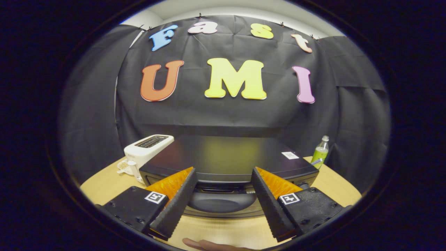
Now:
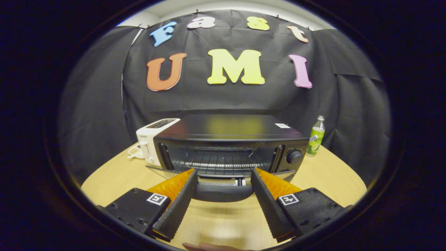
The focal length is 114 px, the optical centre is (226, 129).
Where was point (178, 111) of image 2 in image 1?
[172, 125]
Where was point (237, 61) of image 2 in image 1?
[238, 73]
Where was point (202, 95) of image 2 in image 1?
[198, 109]
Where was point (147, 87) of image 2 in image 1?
[140, 96]
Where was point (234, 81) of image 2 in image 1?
[233, 95]
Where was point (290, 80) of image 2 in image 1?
[292, 95]
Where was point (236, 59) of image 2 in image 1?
[237, 70]
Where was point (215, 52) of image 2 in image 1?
[215, 61]
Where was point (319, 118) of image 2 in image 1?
[323, 138]
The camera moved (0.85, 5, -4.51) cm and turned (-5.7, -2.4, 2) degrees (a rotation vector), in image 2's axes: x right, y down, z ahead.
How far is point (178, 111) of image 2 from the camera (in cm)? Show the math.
Match in image 1: (172, 125)
Lens distortion: too large to triangulate
Depth ~ 61.0 cm
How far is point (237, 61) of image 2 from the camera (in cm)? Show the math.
Match in image 1: (238, 73)
Lens distortion: too large to triangulate
Depth ~ 57.2 cm
